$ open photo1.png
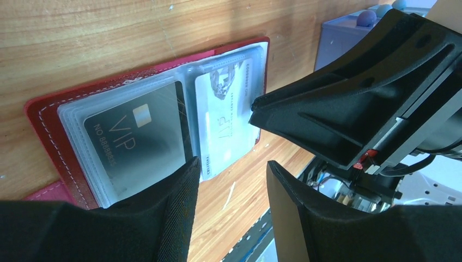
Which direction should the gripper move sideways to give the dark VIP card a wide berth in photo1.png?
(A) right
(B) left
A
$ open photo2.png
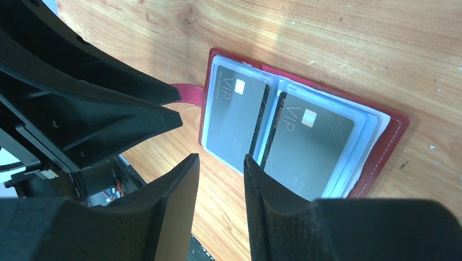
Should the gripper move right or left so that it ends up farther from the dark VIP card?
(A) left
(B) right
A
